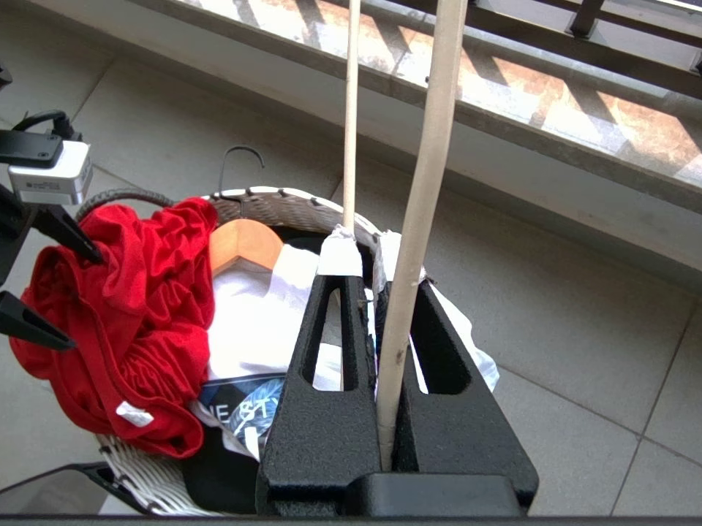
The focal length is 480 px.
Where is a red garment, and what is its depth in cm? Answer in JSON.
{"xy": [130, 304], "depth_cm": 39.1}
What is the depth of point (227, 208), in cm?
52.0
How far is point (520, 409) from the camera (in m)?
0.708
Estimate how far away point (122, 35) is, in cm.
90.5
